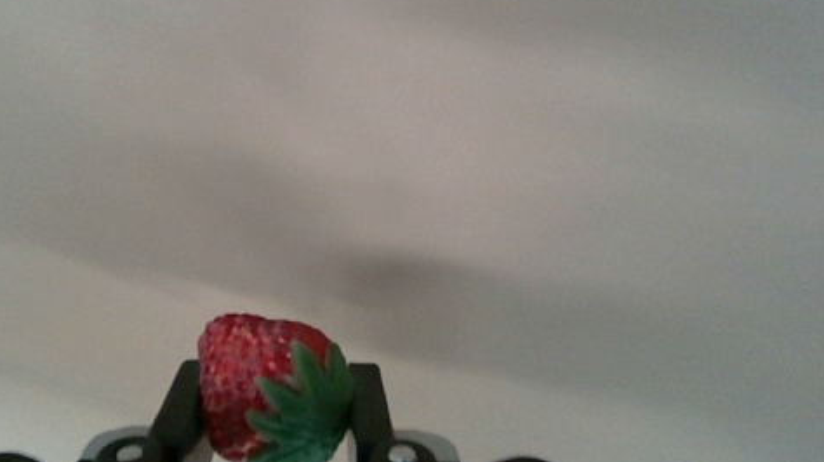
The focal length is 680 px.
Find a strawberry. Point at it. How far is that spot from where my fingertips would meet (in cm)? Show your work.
Where the fingertips would meet: at (285, 402), depth ~ 16.4 cm
Strawberry: at (277, 381), depth ~ 12.6 cm
Forward = object depth - fingertip depth = 12.6 - 16.4 = -3.8 cm
Right of the fingertips ~ 0.1 cm
Down from the fingertips ~ -1.8 cm
Distance = sqrt(forward**2 + right**2 + down**2) = sqrt((-3.8)**2 + 0.1**2 + (-1.8)**2) = 4.2 cm
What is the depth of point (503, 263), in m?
0.179
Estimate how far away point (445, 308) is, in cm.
19.0
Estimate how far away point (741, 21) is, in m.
0.139
